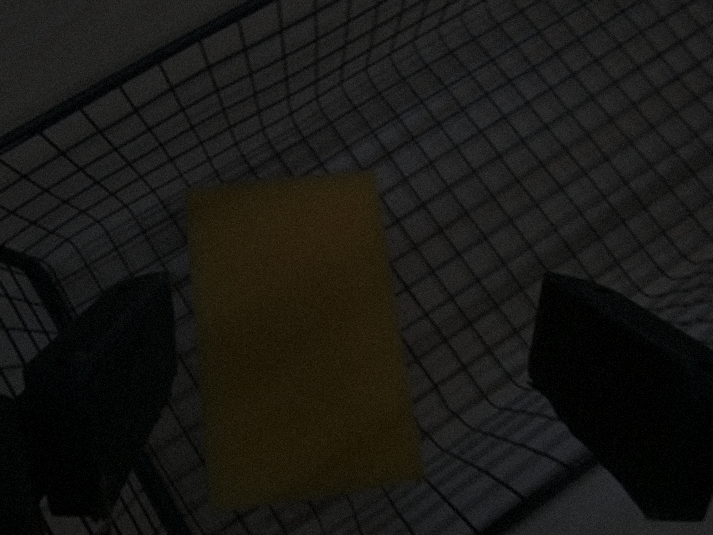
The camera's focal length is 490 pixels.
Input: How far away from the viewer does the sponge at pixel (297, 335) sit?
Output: 0.160 m or so.
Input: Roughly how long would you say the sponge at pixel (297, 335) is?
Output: around 0.105 m
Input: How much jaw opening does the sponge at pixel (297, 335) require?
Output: I'd put it at 0.066 m.
